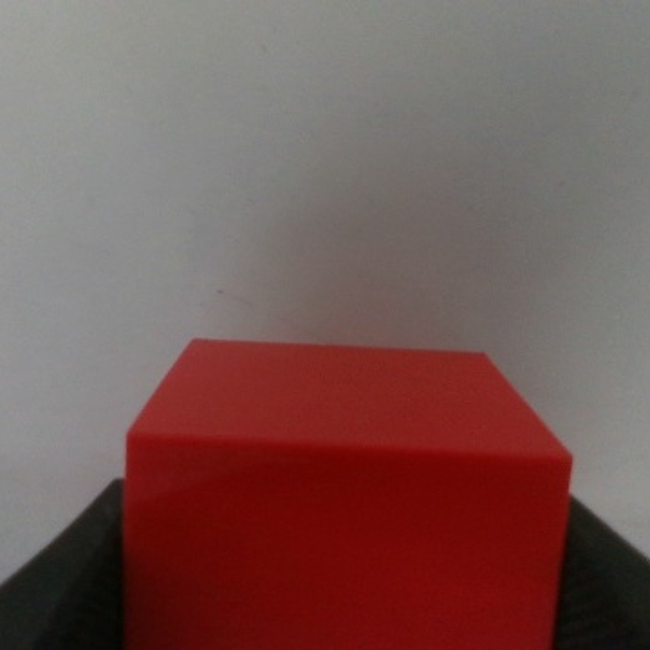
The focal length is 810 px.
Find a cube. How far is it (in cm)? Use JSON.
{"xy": [345, 488], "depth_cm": 9.1}
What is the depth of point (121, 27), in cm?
14.5
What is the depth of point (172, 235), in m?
0.15
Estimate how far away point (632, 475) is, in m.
0.15
